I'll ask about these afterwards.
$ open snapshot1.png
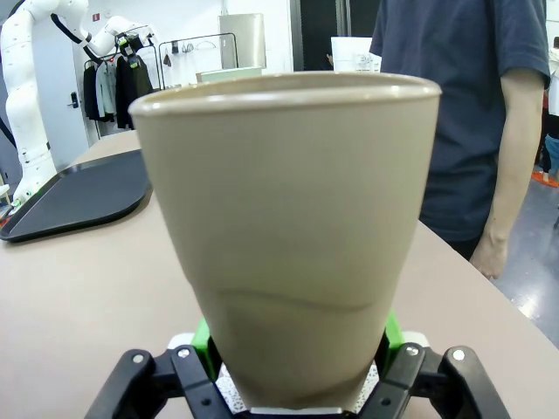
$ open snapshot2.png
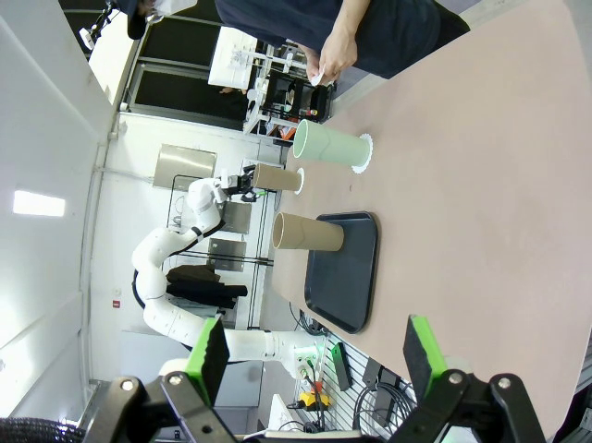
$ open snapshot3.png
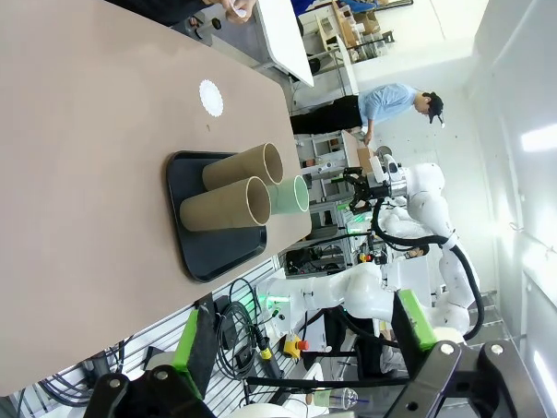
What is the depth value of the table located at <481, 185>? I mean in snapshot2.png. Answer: Maybe 42.0 centimetres.
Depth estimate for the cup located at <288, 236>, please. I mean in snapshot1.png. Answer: Depth: 5.9 centimetres.
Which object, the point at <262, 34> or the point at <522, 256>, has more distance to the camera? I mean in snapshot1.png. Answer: The point at <262, 34> is more distant.
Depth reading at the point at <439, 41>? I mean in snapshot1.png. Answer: Estimated at 41.0 centimetres.
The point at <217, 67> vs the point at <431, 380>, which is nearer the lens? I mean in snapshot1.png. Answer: Pretty sure it's the point at <431, 380>.
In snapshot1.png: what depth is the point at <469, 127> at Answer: I'd say 44.1 centimetres.
